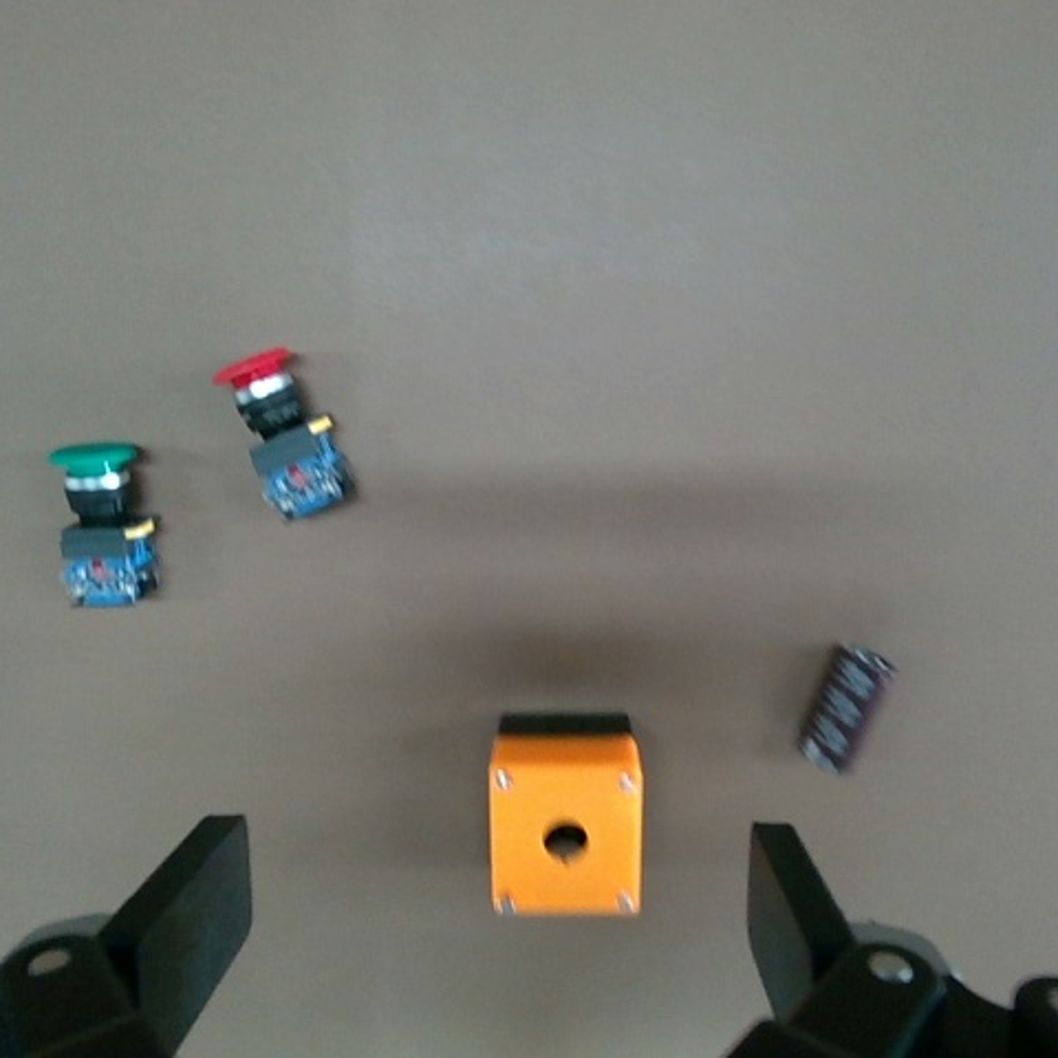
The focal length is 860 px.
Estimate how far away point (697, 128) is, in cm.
39.9
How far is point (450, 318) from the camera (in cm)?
41.8
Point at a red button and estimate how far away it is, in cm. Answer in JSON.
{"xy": [287, 437], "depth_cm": 40.3}
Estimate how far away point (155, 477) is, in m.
0.435
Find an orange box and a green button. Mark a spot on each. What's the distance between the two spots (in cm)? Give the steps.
Orange box: pixel (563, 814), depth ≈ 40.9 cm
Green button: pixel (100, 527), depth ≈ 41.1 cm
Offset across the image ≈ 26.3 cm
Depth offset = 41.1 - 40.9 = 0.2 cm
Distance = √(offset across the image² + depth offset²) = √(26.3² + 0.2²) = 26.3 cm
